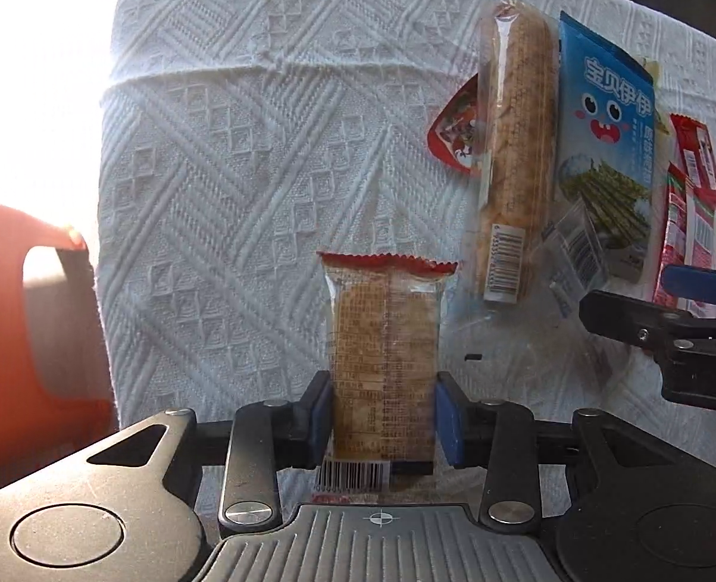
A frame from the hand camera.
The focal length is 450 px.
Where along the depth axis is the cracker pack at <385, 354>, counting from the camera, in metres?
0.139
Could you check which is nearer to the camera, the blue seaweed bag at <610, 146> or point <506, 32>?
point <506, 32>
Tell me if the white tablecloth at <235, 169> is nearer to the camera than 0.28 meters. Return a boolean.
true
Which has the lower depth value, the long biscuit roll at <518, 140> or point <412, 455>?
point <412, 455>
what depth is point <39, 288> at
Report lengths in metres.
0.507
